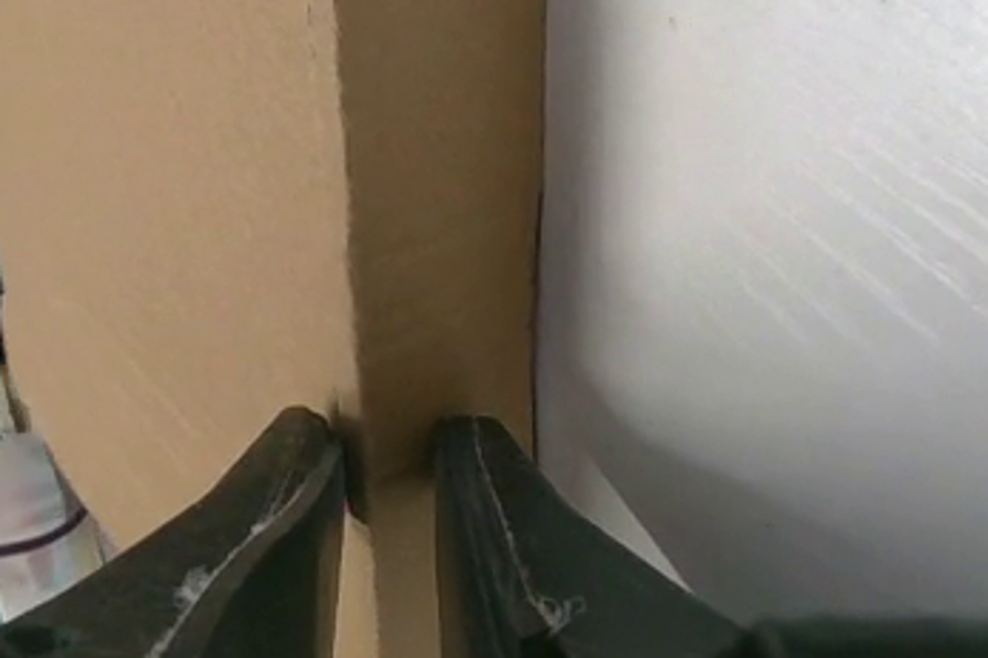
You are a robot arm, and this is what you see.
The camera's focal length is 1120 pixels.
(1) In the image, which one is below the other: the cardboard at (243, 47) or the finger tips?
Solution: the finger tips
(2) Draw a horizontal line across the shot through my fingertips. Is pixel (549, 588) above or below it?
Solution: below
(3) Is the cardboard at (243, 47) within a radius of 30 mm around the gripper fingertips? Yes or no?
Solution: no
